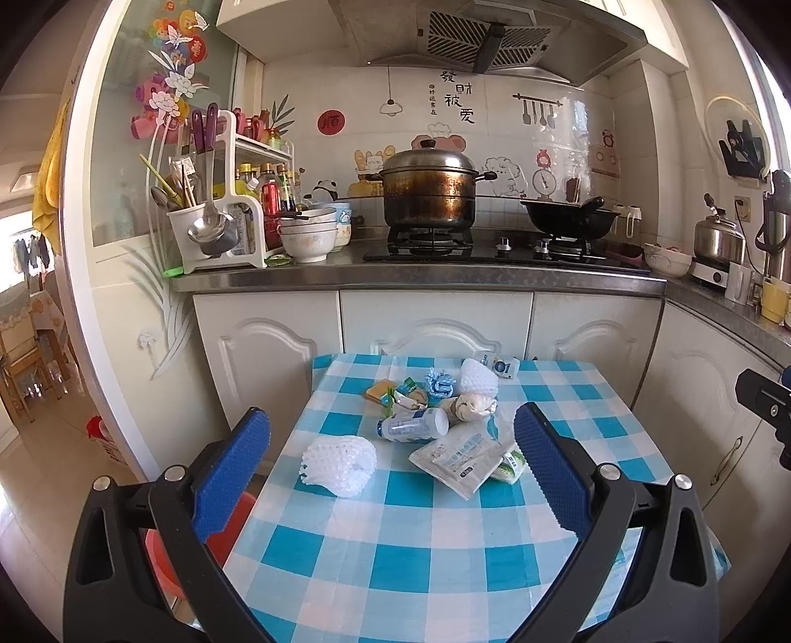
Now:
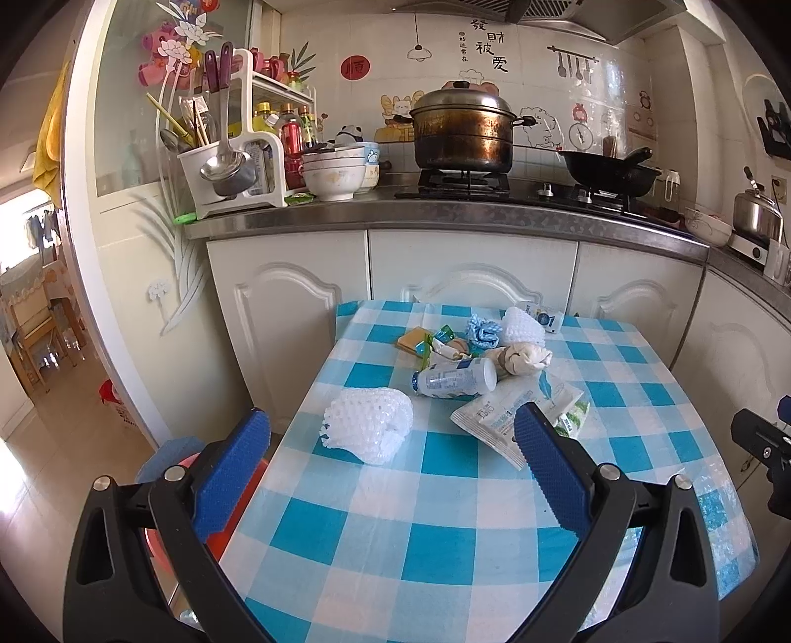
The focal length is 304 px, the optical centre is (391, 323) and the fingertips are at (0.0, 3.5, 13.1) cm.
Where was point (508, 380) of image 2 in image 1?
[460, 425]
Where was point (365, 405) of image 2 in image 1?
[334, 449]
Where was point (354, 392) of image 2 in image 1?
[326, 439]
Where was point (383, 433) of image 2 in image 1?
[350, 472]
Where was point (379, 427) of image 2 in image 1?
[346, 467]
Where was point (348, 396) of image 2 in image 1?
[321, 442]
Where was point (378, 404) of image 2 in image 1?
[345, 449]
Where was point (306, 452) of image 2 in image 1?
[288, 488]
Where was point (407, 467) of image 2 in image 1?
[373, 499]
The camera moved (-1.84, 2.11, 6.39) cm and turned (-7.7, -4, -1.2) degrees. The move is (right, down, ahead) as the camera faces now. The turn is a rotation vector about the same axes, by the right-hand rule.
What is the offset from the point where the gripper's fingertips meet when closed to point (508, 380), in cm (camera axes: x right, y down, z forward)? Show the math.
Match in image 1: (460, 425)
Lens distortion: too large to triangulate
Estimated depth ≈ 32.5 cm
Right of the camera ≈ 13.5 cm
Down from the camera ≈ 6.5 cm
From the fingertips = (right, down, depth) − fingertips = (13.5, 6.5, 32.5) − (0.0, 3.5, 13.1) = (13.5, 3.0, 19.4) cm
Would the fingertips close on that exact spot? no
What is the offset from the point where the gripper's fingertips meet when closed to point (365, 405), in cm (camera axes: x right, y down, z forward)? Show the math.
Match in image 1: (334, 449)
Lens distortion: small
Without the rotation = (334, 449) rotated by (7.7, 4, 1.2) degrees = (356, 401)
Shift in x = 356 − 365 = -9 px, too small to triangulate
Estimated depth ≈ 26.0 cm
Right of the camera ≈ -2.3 cm
Down from the camera ≈ 7.2 cm
From the fingertips = (right, down, depth) − fingertips = (-2.3, 7.2, 26.0) − (0.0, 3.5, 13.1) = (-2.3, 3.7, 12.9) cm
Would the fingertips close on that exact spot? no
